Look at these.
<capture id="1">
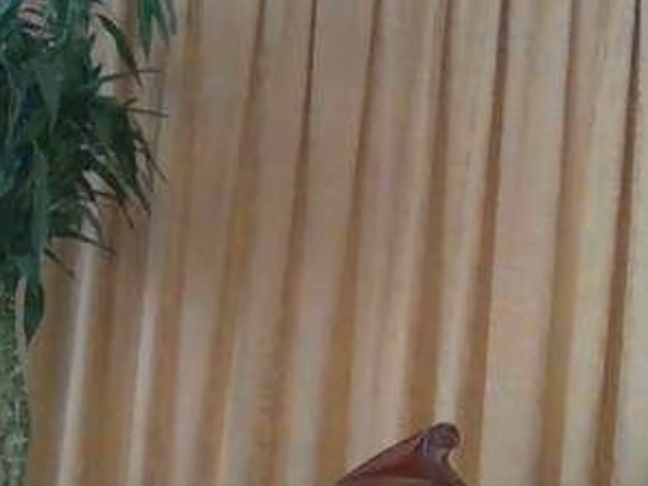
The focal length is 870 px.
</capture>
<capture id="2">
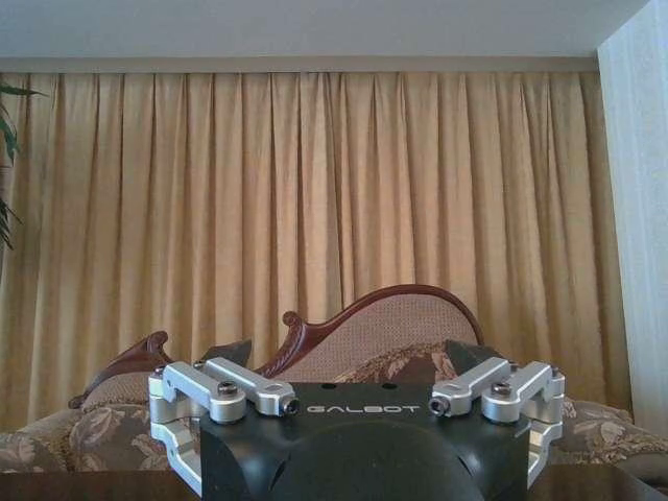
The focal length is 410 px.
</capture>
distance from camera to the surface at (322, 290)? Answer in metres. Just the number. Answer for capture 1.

2.40

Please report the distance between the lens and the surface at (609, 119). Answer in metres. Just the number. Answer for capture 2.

1.94

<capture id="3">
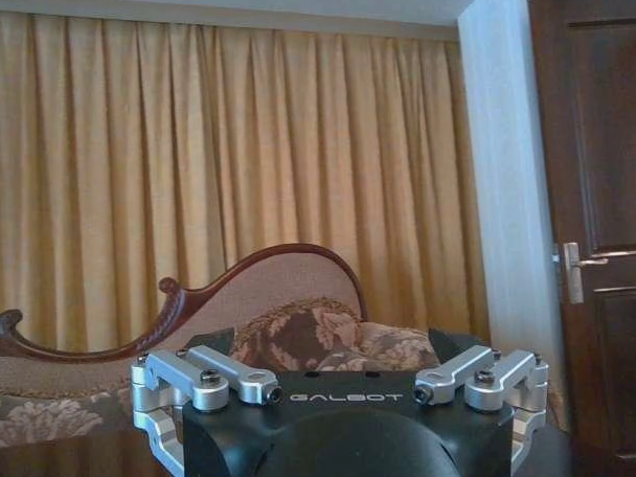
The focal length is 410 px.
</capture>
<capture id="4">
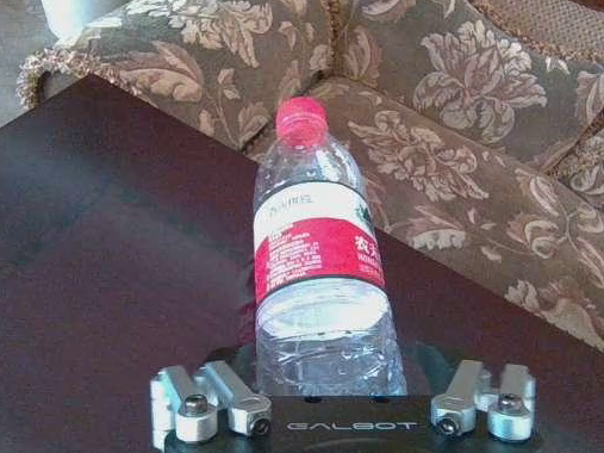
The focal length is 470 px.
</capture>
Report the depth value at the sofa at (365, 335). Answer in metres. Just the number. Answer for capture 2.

1.67

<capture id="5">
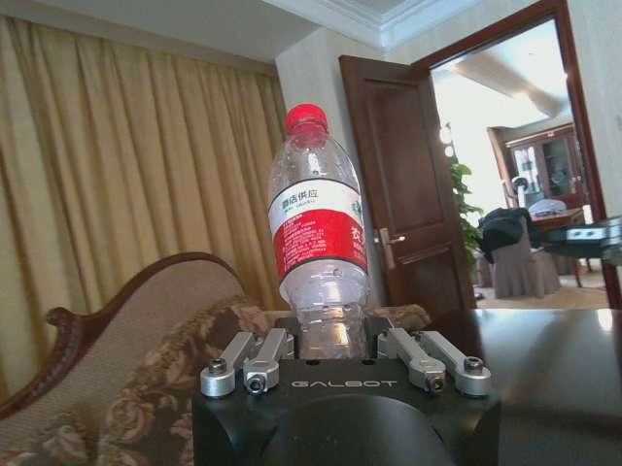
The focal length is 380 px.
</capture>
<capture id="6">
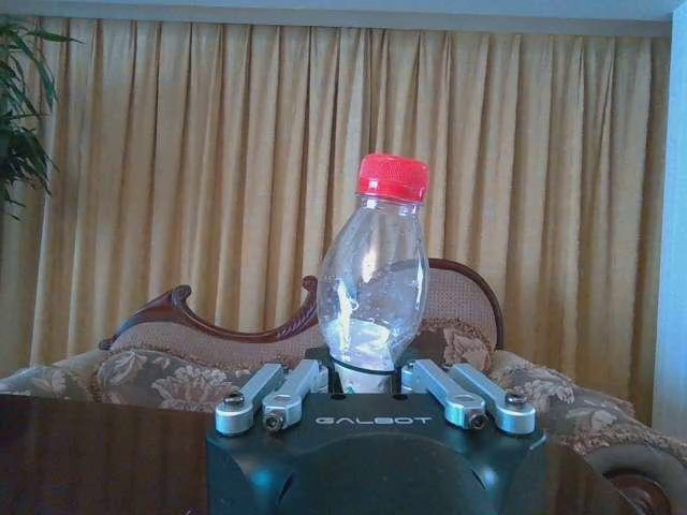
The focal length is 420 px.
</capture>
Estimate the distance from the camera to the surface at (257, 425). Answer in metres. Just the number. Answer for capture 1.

2.39

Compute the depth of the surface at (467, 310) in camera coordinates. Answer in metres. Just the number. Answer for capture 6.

1.69

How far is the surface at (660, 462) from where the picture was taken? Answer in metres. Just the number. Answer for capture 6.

0.86

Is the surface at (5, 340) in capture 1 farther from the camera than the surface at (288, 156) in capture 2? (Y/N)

N.

